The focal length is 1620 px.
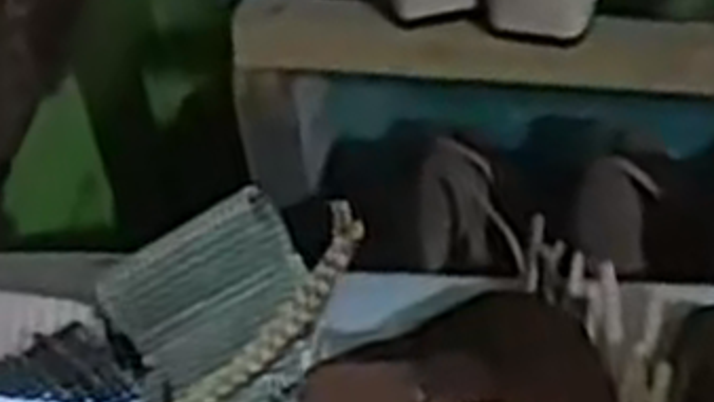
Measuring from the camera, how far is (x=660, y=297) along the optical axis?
2.480 feet

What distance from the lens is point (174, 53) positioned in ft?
4.250

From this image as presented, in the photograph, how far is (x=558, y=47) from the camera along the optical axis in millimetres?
761

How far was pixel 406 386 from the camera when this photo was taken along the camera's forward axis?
66.1cm

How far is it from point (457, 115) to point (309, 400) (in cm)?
47.6

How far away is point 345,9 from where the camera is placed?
779 millimetres

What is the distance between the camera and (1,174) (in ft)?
3.269

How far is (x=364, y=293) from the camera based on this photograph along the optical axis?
0.792 m

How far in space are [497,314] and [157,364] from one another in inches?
6.34

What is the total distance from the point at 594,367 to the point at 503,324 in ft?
0.158

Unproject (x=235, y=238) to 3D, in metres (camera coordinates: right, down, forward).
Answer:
(-0.054, 0.017, 0.724)

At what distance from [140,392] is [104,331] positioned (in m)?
0.041

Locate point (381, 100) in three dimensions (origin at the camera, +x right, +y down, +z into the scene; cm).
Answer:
(1.7, -6.8, 109.9)

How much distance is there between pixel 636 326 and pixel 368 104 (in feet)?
1.315

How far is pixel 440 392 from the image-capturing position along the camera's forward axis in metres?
0.678

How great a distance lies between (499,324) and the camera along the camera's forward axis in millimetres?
754

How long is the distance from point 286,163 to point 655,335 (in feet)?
0.926

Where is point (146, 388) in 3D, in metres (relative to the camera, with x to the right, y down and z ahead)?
(-0.094, 0.084, 0.726)
